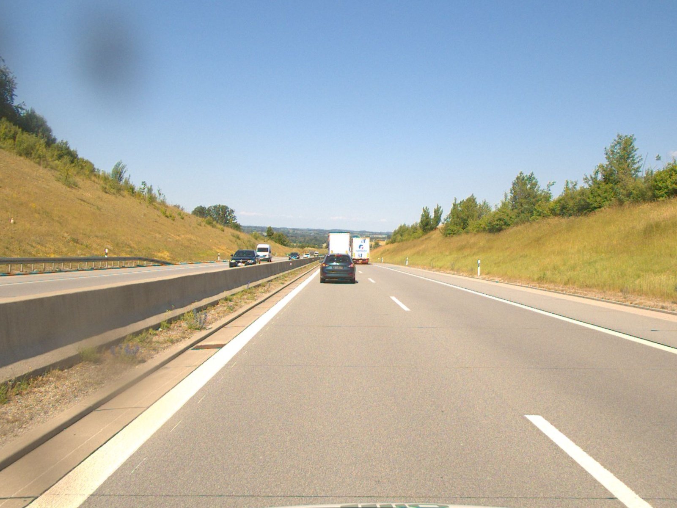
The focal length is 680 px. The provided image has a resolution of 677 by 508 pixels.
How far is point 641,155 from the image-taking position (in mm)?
49969

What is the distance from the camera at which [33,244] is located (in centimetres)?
4691

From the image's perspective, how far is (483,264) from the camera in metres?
55.4

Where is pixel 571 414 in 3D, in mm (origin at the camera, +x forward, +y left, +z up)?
(6530, -2247, -1473)

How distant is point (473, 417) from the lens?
6.43 metres

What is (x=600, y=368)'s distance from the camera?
9.26 m

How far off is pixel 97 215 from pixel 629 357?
7497 centimetres

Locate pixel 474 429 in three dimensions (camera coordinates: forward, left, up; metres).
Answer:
(5.99, -1.19, -1.47)

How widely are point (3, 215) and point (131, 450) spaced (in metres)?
50.2

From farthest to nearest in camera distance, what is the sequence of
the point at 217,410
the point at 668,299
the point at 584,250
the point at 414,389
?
the point at 584,250
the point at 668,299
the point at 414,389
the point at 217,410

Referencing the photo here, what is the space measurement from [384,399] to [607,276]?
2390cm

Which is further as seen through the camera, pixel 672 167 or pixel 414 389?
pixel 672 167

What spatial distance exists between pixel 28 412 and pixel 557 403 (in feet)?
17.0

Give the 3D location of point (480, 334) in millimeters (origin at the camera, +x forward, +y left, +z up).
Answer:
(13070, -2737, -1477)

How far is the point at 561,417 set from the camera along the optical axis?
6532 mm

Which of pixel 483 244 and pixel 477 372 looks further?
pixel 483 244

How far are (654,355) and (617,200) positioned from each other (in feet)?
134

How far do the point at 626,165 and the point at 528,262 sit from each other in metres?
12.3

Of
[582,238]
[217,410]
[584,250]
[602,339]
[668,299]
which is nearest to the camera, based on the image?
[217,410]

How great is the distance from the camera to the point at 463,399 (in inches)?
285

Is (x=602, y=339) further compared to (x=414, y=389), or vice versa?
(x=602, y=339)

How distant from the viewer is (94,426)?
618cm

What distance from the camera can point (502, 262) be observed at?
50.6m
